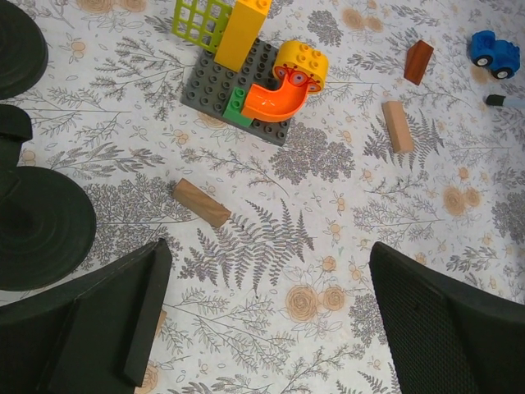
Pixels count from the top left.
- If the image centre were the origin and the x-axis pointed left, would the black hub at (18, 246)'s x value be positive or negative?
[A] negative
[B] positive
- B
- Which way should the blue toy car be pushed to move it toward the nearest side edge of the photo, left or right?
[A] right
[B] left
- A
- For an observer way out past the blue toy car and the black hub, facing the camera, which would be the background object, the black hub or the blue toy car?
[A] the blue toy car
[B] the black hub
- B
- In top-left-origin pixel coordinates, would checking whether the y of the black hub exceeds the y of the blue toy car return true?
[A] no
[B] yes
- B
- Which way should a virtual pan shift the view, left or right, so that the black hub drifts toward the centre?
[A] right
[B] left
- B
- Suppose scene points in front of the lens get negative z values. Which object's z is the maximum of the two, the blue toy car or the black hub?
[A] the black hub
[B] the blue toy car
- A
